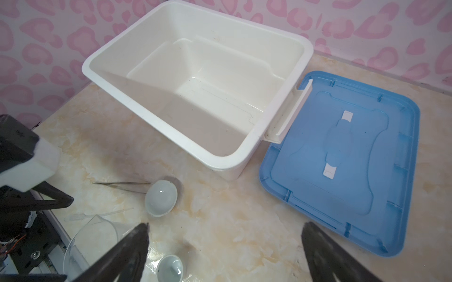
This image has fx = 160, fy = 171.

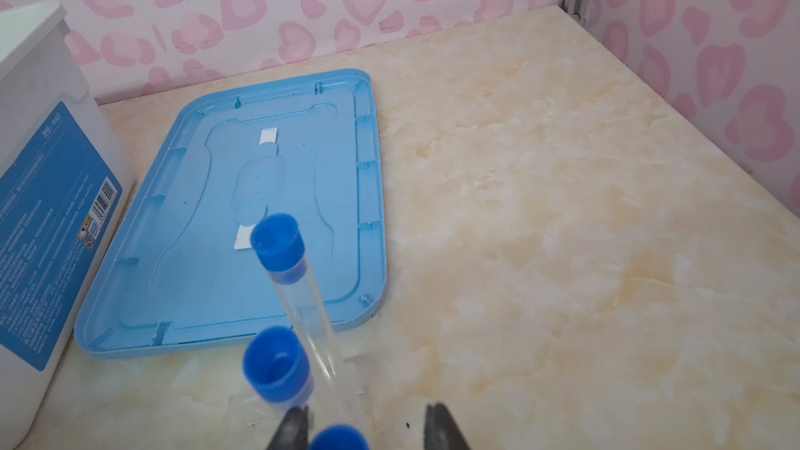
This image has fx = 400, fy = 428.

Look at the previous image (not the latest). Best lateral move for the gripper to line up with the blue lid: right.
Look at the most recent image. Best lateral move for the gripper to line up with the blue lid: left.
